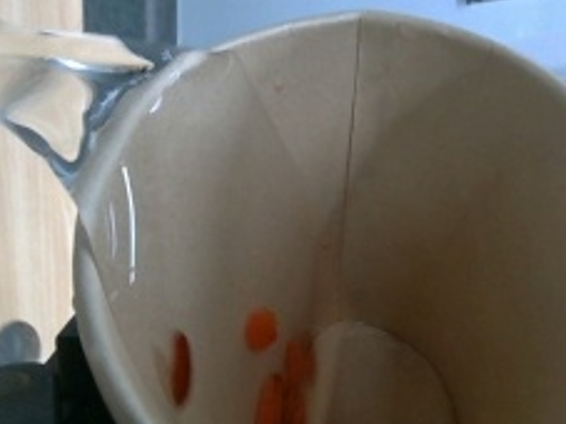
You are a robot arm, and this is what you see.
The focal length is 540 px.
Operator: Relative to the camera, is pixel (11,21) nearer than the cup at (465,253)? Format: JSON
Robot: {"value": false}
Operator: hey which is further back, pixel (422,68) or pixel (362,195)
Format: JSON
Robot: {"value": "pixel (362,195)"}
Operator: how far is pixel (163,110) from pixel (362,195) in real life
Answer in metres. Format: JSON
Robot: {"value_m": 0.066}
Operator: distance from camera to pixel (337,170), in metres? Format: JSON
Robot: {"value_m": 0.134}
